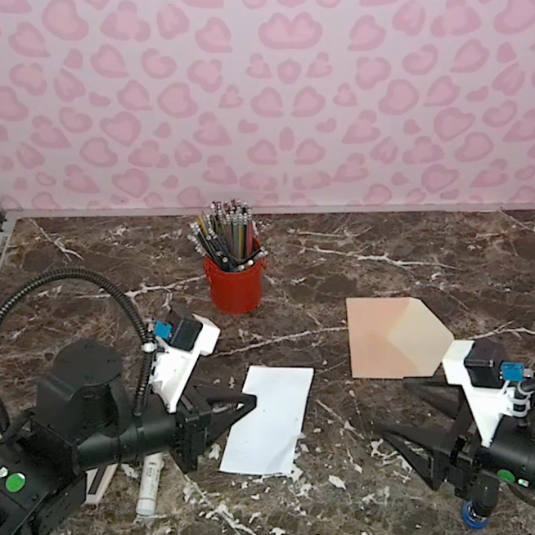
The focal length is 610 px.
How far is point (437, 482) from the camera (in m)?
0.572
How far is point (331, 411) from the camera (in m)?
0.957
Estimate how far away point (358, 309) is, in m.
1.085
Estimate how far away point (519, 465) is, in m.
0.537
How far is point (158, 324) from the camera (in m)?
0.574
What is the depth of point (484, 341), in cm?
103.8
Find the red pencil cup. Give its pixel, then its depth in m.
(234, 298), 1.079 m
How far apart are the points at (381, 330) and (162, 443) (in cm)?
56.3
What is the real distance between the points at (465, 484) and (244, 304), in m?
0.576
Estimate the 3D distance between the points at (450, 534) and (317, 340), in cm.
35.2
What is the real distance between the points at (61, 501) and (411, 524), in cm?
53.2
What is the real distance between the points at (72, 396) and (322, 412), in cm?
54.2
